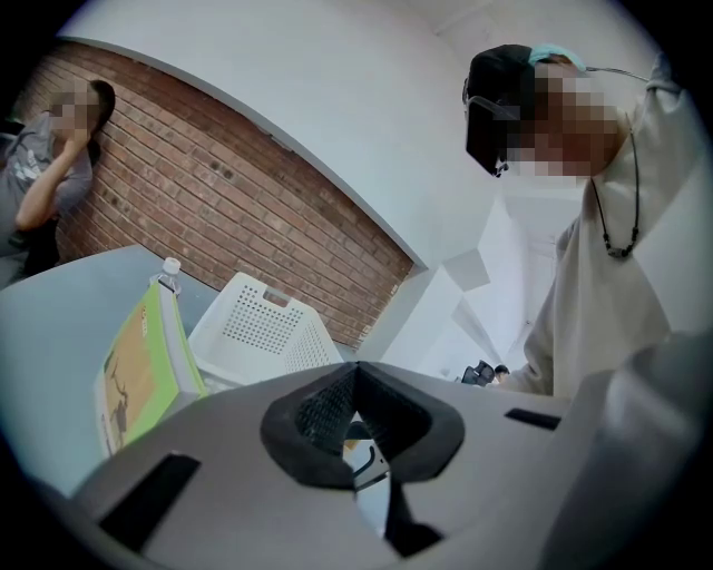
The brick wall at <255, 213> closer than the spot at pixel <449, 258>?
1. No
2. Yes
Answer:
2
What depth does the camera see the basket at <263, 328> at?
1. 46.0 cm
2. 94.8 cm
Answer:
1
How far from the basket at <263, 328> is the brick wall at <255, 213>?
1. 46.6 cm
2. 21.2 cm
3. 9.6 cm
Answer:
1
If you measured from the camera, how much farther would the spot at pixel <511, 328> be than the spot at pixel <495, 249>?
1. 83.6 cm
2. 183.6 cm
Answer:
2
